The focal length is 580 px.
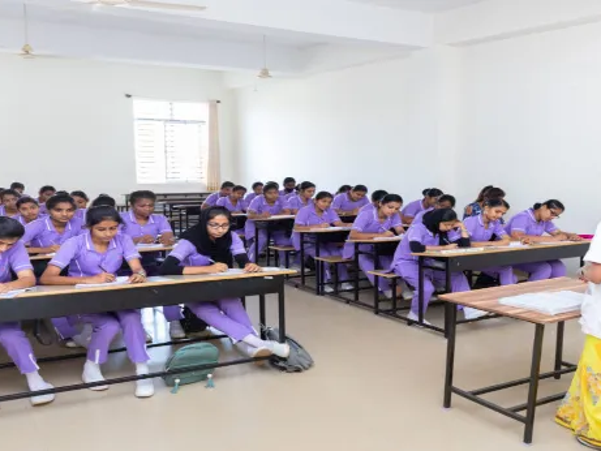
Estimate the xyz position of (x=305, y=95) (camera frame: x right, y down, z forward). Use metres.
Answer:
(0.10, -2.29, 10.24)

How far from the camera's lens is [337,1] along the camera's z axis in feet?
21.8

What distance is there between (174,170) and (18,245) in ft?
29.2

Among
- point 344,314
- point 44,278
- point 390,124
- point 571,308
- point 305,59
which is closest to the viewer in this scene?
point 571,308

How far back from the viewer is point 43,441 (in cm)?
270

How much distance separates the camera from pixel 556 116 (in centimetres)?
610

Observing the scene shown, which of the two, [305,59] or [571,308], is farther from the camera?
[305,59]

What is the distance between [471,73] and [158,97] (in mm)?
6706

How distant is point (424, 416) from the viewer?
2.81 metres

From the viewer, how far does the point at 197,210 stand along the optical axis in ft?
31.8

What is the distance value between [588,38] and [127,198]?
8120 millimetres

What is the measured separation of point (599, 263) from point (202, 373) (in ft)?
7.24

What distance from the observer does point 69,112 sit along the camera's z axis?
1083 centimetres

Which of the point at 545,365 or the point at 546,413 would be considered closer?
the point at 546,413

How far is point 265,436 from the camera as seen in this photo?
267cm

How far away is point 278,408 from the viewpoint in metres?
2.96

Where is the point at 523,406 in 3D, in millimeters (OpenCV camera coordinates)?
(1062, 861, 2683)

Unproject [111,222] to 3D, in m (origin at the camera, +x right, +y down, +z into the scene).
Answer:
(-1.06, -0.02, 3.37)

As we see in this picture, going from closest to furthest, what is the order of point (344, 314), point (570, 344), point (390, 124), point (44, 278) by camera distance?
point (44, 278) < point (570, 344) < point (344, 314) < point (390, 124)

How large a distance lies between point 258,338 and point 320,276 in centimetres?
226

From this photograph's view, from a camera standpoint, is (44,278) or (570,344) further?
(570,344)

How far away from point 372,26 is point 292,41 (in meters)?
2.51

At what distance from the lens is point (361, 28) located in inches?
268
